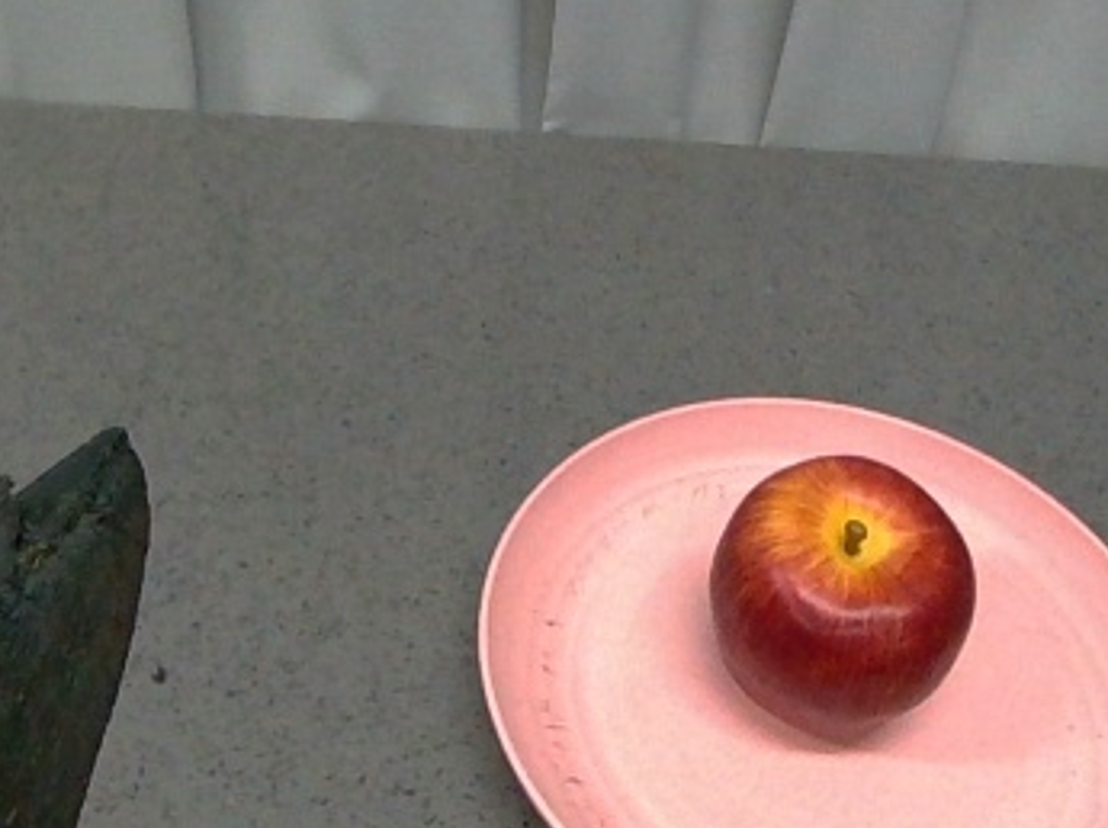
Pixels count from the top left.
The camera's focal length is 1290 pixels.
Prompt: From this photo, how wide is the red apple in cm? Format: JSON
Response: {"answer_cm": 7.6}

